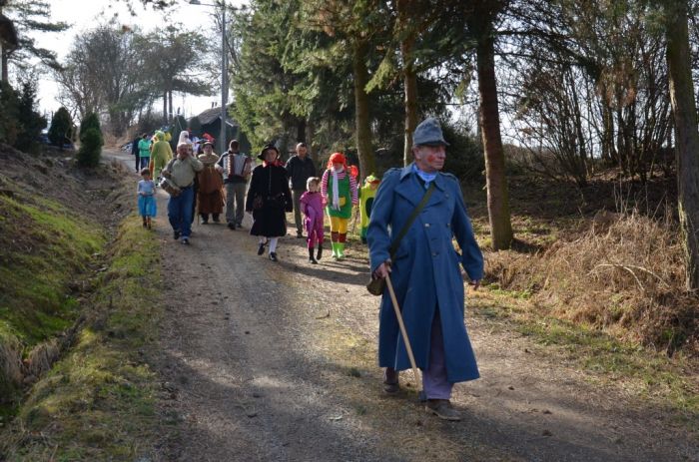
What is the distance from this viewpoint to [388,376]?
611 cm

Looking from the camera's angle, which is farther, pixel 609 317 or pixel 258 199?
pixel 258 199

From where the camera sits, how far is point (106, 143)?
65.4 m

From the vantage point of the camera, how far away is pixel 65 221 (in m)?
15.2

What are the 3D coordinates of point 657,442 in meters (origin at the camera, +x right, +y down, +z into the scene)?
(2.24, 1.54, 5.34)

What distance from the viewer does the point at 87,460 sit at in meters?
4.55

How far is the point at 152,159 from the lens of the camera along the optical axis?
708 inches

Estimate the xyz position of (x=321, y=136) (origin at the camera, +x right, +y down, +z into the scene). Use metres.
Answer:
(-0.86, -2.86, 22.17)

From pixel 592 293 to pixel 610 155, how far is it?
604 centimetres

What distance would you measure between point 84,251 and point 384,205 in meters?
9.39

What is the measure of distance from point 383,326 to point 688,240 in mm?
4428

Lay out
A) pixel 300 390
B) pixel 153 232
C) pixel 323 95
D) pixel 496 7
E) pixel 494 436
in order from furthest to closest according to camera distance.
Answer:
pixel 323 95
pixel 153 232
pixel 496 7
pixel 300 390
pixel 494 436

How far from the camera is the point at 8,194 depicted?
14.3 meters

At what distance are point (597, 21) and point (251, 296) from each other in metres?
6.08

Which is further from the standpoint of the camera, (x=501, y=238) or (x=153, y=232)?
(x=153, y=232)

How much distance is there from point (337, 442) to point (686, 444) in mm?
2533

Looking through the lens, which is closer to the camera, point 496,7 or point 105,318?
point 105,318

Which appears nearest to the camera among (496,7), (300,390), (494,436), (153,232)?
(494,436)

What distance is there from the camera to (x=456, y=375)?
539cm

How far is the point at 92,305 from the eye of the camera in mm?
9898

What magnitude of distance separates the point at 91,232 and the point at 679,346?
40.2 ft

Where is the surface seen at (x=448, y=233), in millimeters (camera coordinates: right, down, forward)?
(771, 23, 5703)

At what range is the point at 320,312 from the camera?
9.25m
